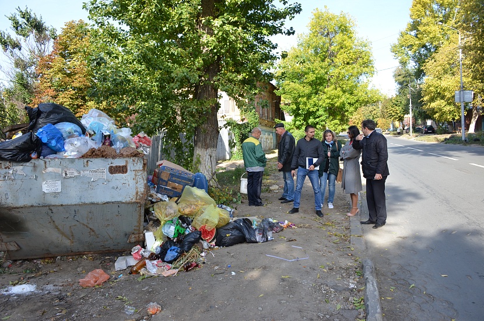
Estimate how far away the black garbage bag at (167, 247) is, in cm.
497.7
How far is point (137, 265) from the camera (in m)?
4.72
